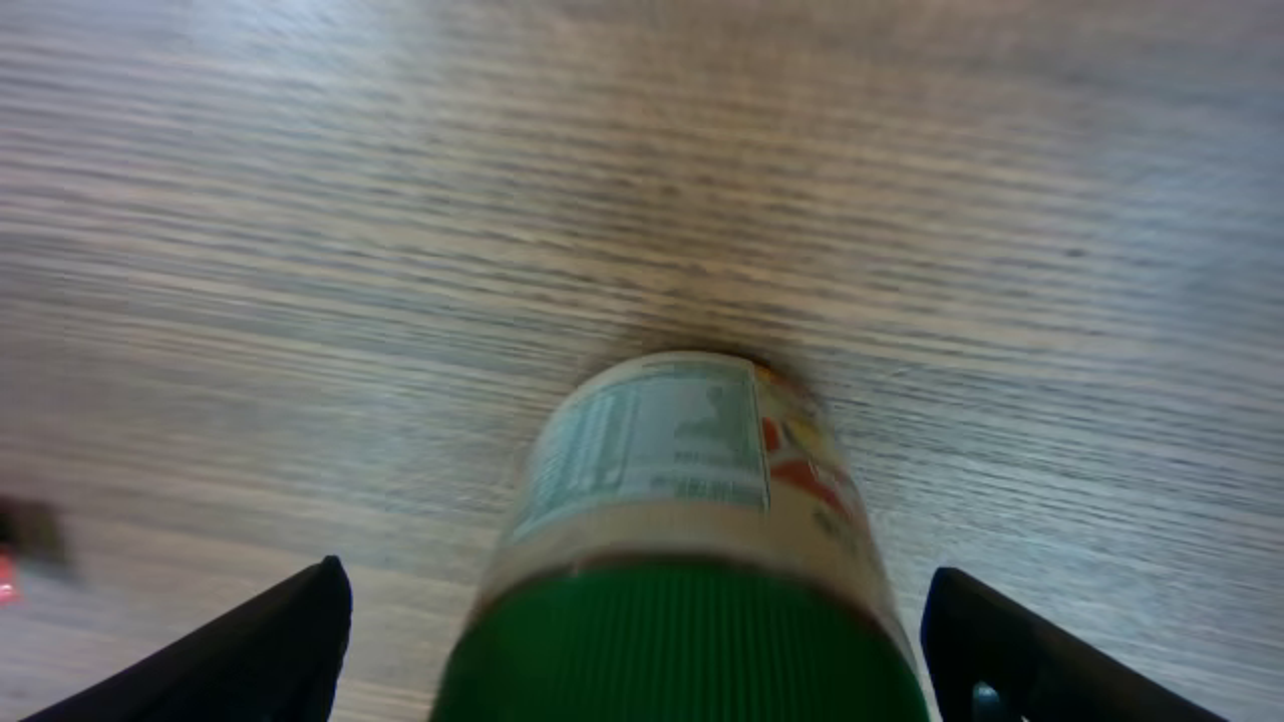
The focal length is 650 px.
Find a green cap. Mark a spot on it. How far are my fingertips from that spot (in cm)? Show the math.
Where the fingertips would meet: pixel (634, 598), depth ≈ 9.5 cm
Green cap: pixel (657, 640), depth ≈ 6.6 cm
Forward = object depth - fingertip depth = 6.6 - 9.5 = -2.9 cm
Right of the fingertips ≈ 0.2 cm
Down from the fingertips ≈ -0.6 cm
Straight-line distance = √(forward² + right² + down²) = √((-2.9)² + 0.2² + (-0.6)²) = 3.0 cm
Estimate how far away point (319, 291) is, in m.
0.14
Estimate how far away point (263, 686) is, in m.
0.07
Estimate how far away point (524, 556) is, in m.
0.08
